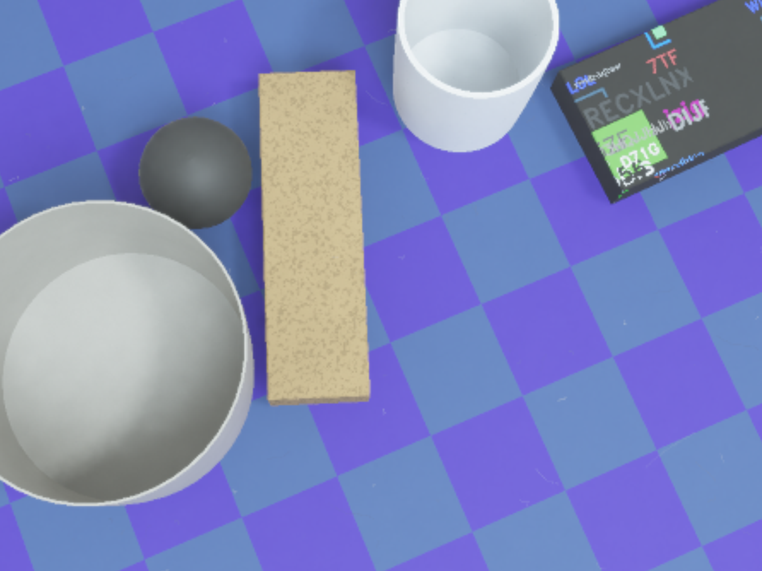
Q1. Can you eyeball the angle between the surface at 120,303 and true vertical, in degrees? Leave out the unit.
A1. 90

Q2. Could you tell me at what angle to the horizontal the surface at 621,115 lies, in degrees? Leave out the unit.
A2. 0

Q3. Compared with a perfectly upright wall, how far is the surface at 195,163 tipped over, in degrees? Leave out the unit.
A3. 82

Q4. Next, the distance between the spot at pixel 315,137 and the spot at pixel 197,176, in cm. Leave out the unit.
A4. 7

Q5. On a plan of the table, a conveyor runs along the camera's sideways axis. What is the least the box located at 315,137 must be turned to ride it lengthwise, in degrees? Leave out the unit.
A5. 87

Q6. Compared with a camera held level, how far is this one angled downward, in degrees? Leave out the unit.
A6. 79

